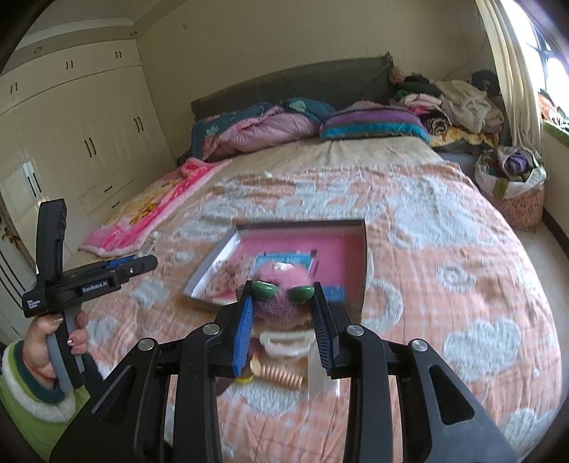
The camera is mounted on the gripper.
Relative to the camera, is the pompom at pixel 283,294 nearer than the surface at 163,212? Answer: yes
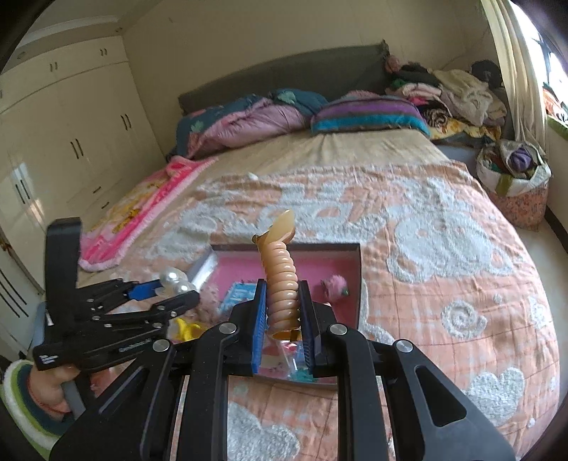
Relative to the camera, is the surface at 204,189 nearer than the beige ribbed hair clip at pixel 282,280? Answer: no
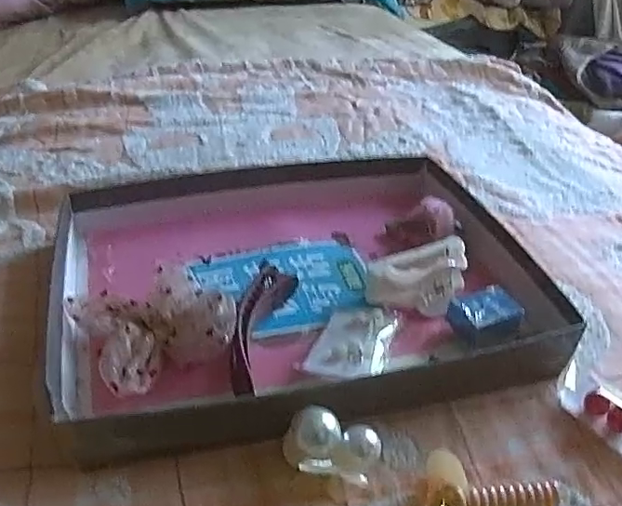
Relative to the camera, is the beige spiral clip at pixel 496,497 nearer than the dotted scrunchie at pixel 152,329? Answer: yes
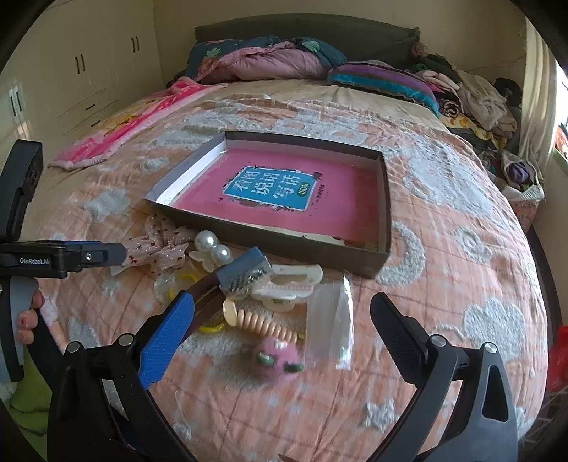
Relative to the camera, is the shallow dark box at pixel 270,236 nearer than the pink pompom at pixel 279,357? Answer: no
